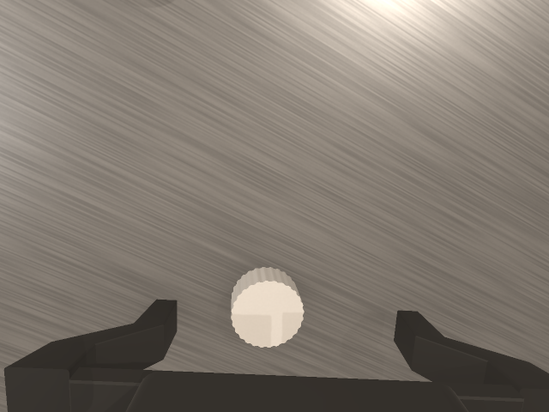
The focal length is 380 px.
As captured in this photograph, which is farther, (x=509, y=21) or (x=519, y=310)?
(x=519, y=310)

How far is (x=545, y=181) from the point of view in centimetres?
15.5

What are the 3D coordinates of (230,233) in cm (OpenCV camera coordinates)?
(-1.7, 1.0, 14.6)

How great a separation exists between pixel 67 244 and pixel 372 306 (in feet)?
0.403

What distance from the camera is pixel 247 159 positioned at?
0.140 metres

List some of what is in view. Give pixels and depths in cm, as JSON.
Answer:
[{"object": "cap", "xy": [266, 307], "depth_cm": 14.0}]

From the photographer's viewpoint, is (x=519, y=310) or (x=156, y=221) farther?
(x=519, y=310)

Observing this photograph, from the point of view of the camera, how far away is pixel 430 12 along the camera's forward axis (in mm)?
136

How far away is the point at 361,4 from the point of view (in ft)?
0.436

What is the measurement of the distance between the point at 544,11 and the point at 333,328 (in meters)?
0.146

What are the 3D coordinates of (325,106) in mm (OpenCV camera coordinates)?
(19, -36, 139)

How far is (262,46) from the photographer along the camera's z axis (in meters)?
0.132

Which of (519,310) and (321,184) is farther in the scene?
(519,310)

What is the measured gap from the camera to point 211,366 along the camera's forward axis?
0.517 feet

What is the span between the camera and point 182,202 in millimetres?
141

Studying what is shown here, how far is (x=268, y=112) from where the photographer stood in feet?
0.451

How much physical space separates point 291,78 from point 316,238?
0.061 m

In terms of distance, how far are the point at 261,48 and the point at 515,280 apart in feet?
0.469
